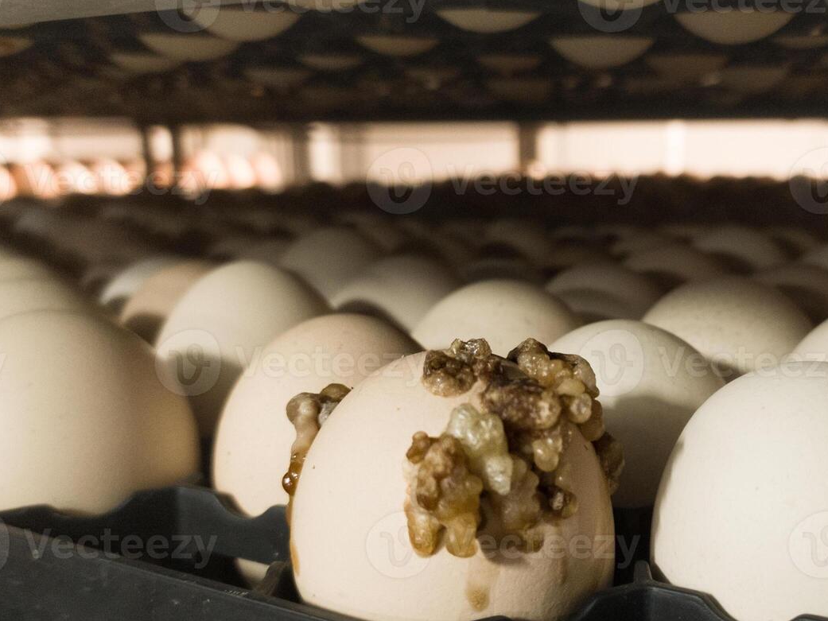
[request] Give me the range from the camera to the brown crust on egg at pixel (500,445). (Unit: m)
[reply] 0.193 m
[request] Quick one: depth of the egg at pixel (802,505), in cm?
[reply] 20.5 cm
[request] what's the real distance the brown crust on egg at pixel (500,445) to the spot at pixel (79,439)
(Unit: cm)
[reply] 9.9 cm
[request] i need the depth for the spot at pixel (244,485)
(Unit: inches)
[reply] 10.1 in
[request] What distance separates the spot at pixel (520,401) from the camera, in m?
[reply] 0.197 m
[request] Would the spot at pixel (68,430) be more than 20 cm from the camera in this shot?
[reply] yes
